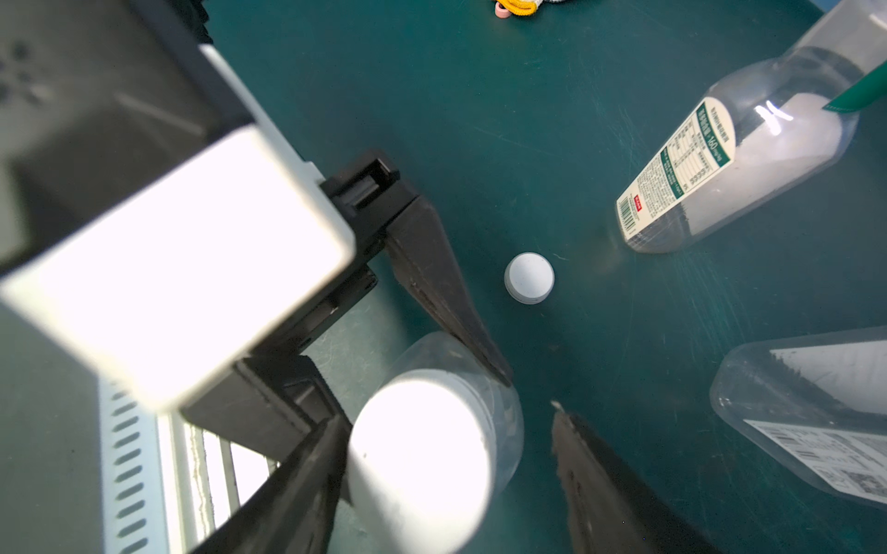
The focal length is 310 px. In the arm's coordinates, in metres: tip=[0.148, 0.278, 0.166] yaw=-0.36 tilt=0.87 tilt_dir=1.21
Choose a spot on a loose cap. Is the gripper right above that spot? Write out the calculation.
Loose cap: pixel (529, 278)
Spot straight below the gripper: (445, 437)
Error right in the image ≈ 0.072 m
Error up in the image ≈ 0.102 m
Image right, in the arm's axes = (cos(yaw), sin(yaw)) = (cos(-0.36), sin(-0.36)) = (0.936, -0.352)
Image up, in the arm's axes = (-sin(yaw), cos(yaw)) = (0.352, 0.936)
Move = error right * image right + error up * image up = 0.072 * (0.936, -0.352) + 0.102 * (0.352, 0.936) = (0.103, 0.070) m
New position = tip + move = (0.148, 0.278) + (0.103, 0.070) = (0.251, 0.348) m
Length of the move = sqrt(0.103^2 + 0.070^2) = 0.125 m
Lined up (within 0.02 m)? 0.125 >= 0.02, so no
